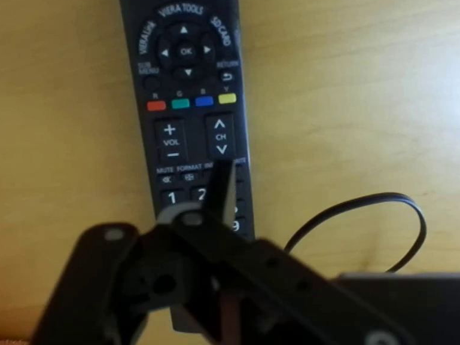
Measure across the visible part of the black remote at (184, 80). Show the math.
Actual span ≈ 4.8 cm
Endpoints: (133, 84), (243, 76)
Span in pixels = √((243 - 133)² + (84 - 76)²) = 110 px
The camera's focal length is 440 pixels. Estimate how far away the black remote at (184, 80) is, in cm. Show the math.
Depth = focal length × actual span / span in pixels = 440 × 4.8 / 110 = 19.2 cm
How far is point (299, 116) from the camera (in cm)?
23.9
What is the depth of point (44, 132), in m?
0.22
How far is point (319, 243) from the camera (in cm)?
26.9
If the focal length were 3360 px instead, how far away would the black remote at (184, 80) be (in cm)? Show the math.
Depth = focal length × actual span / span in pixels = 3360 × 4.8 / 110 = 146.6 cm
